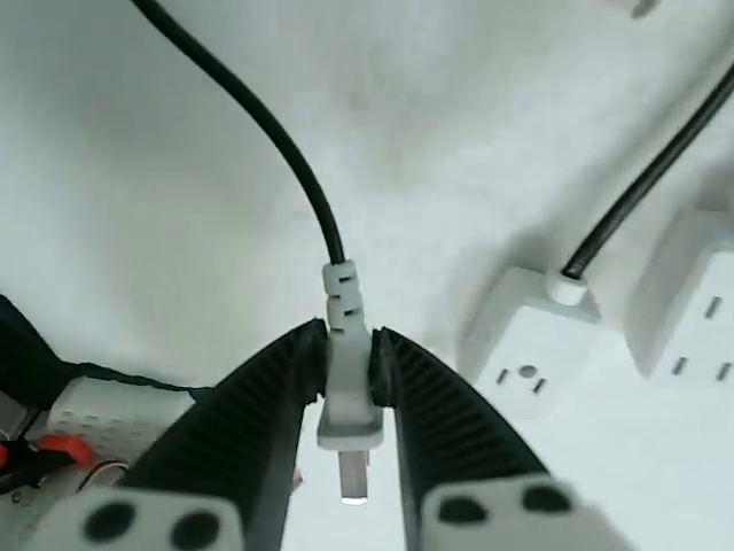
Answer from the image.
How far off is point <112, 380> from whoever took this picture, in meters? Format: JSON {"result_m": 0.220}
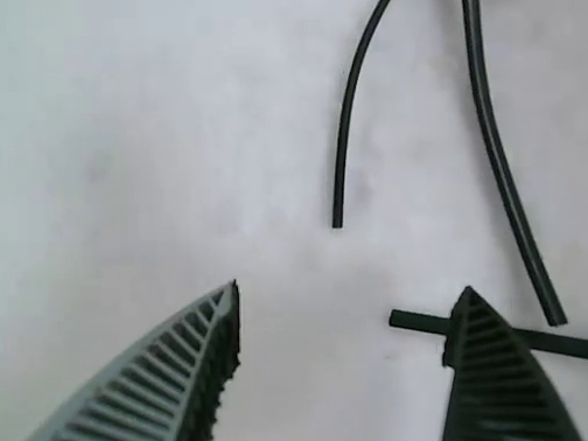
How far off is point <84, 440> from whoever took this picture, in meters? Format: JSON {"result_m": 0.083}
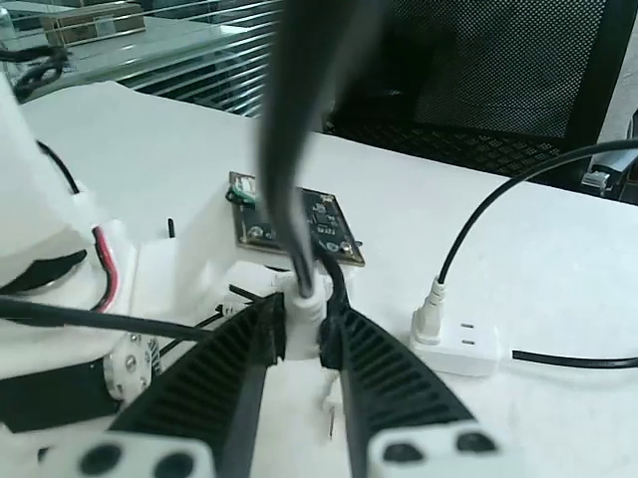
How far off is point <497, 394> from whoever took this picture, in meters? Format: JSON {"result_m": 0.225}
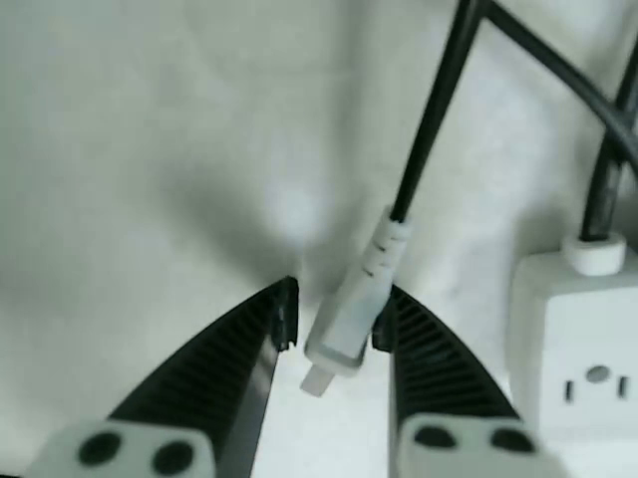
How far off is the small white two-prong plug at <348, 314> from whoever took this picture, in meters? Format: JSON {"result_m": 0.107}
